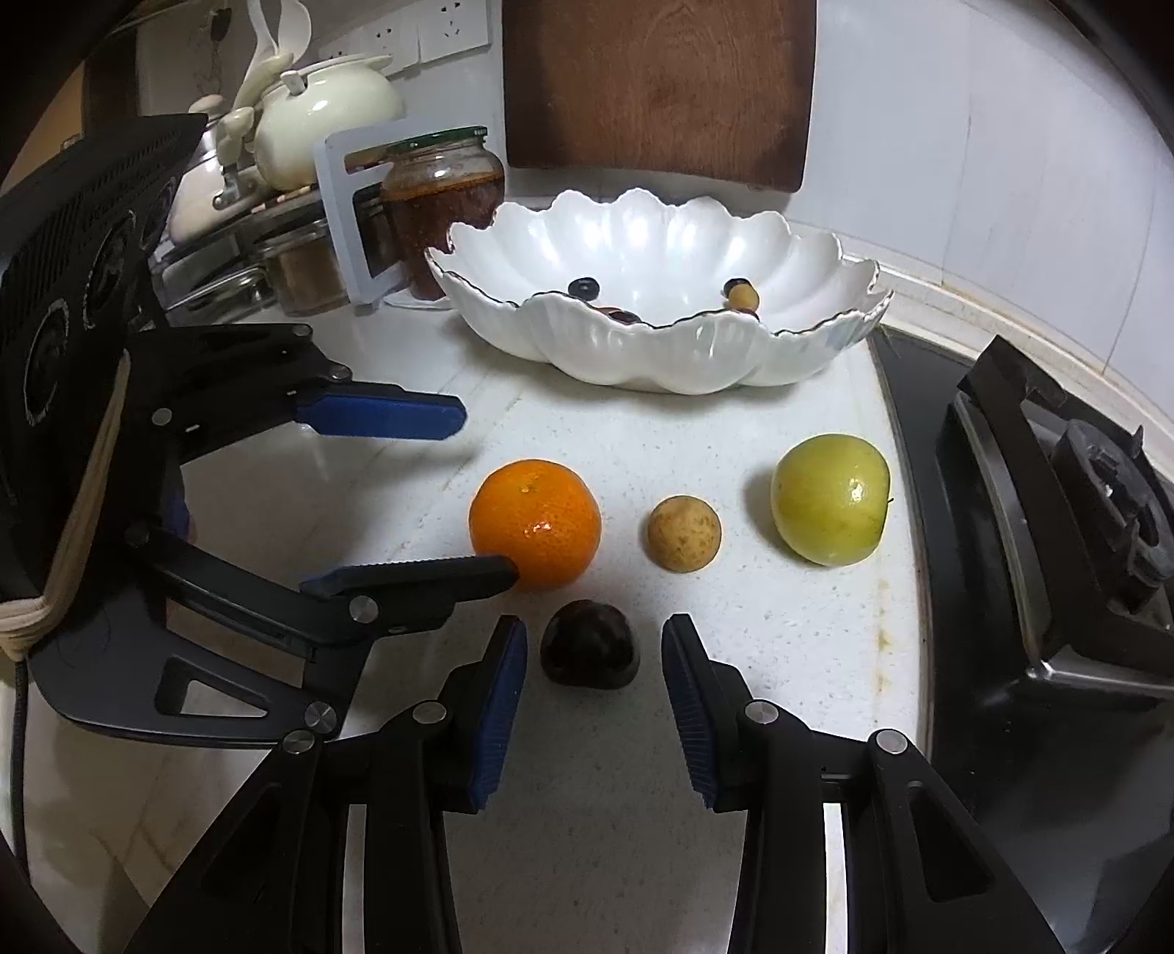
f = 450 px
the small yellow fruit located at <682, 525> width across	2.5 cm.
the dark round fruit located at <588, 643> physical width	2.8 cm.
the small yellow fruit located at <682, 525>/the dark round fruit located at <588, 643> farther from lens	The small yellow fruit.
